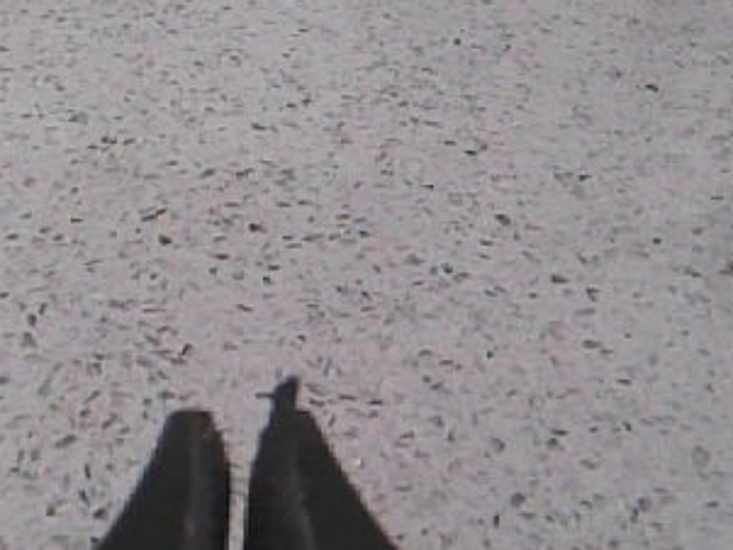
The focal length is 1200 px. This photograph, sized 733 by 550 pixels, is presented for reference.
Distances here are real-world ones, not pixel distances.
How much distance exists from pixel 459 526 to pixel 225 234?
71 millimetres

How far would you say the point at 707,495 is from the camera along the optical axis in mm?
191

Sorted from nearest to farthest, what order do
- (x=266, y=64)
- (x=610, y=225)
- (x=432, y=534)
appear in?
1. (x=432, y=534)
2. (x=610, y=225)
3. (x=266, y=64)

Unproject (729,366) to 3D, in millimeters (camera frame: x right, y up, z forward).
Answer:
(61, -15, 214)

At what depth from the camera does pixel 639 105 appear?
10.92 inches

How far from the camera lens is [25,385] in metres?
0.18

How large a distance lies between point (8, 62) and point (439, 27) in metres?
0.10

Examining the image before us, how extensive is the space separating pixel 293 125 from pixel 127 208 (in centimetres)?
4.6

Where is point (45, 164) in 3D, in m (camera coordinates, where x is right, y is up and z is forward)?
(-0.062, 0.021, 0.227)

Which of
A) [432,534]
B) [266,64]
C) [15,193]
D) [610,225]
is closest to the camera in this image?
[432,534]

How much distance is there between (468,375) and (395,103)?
82mm

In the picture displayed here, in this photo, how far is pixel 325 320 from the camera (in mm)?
206

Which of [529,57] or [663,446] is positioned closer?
[663,446]

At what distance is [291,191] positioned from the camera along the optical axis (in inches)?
9.15

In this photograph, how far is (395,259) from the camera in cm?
22.2

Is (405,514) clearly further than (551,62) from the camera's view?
No

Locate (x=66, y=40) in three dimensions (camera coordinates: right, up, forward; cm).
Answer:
(-6.7, 5.3, 26.3)

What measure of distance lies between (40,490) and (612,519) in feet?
0.27

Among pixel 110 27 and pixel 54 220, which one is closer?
pixel 54 220

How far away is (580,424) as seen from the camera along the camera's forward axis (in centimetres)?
19.7

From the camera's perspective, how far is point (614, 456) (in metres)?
0.19

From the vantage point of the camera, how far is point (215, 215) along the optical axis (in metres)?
0.22
